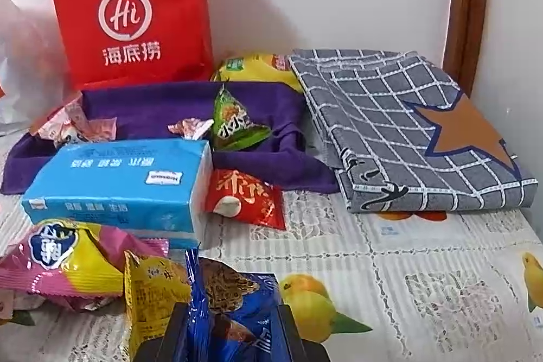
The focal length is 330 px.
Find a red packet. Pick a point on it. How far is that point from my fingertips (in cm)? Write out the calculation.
Where the fingertips would meet: at (234, 320), depth: about 12.9 cm
Red packet: at (238, 196), depth: about 27.3 cm
Forward = object depth - fingertip depth = 27.3 - 12.9 = 14.4 cm
Right of the fingertips: about 0.5 cm
Down from the fingertips: about -6.3 cm
Distance = sqrt(forward^2 + right^2 + down^2) = sqrt(14.4^2 + 0.5^2 + (-6.3)^2) = 15.7 cm
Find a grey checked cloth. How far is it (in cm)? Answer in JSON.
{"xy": [362, 95], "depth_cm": 42.0}
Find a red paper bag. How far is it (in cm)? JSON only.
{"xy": [130, 2], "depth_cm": 38.1}
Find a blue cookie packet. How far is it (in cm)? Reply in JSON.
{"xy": [232, 306], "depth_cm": 11.1}
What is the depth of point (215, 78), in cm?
47.1
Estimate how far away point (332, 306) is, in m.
0.23
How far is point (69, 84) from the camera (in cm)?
49.7
